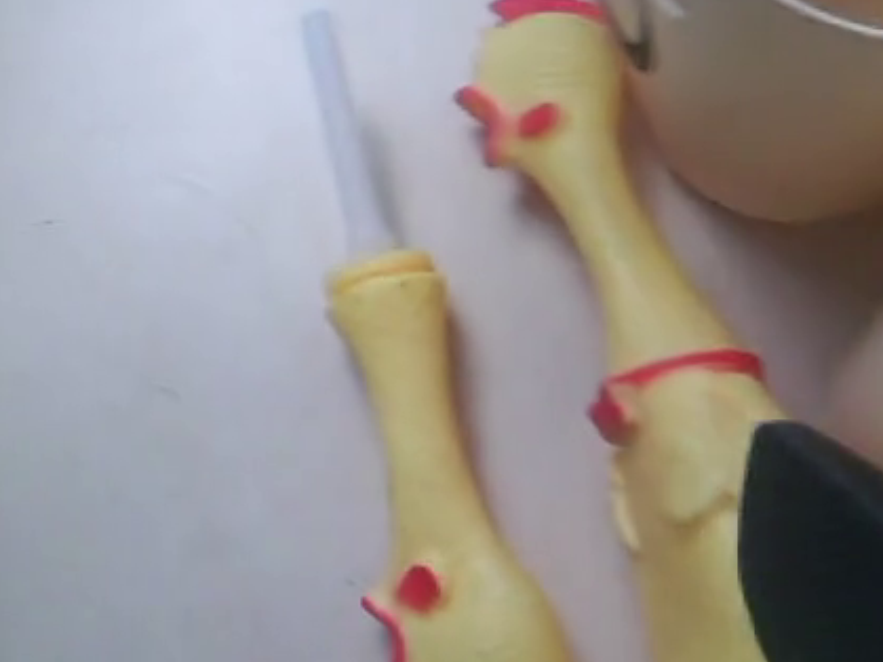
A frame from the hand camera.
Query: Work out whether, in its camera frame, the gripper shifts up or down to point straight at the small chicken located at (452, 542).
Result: down
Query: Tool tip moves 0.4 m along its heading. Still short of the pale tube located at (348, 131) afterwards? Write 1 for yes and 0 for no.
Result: 0
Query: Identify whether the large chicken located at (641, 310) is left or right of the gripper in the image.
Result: right
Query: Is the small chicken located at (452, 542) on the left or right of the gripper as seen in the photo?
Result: right
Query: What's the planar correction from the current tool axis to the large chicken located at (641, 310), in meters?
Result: right by 0.080 m; down by 0.053 m
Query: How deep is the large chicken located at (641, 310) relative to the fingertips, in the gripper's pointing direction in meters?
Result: approximately 0.168 m
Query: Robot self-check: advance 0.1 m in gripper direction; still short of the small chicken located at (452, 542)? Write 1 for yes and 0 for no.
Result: 1
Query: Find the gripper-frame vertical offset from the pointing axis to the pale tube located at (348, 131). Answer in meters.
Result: down by 0.030 m
